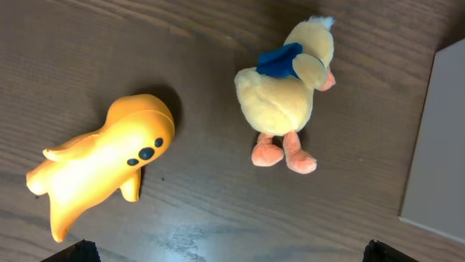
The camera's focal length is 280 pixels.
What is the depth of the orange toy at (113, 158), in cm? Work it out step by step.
Actual size ≈ 12.8 cm
Opposite edges: (50, 202), (172, 118)
Size in pixels = √((172 - 50)² + (202 - 118)²) = 148 px
Distance from the camera = focal length × actual size / size in pixels = 280 × 12.8 / 148 = 24.2 cm
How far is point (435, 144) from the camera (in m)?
0.278
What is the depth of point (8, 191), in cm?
30.1
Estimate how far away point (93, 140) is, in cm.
24.0
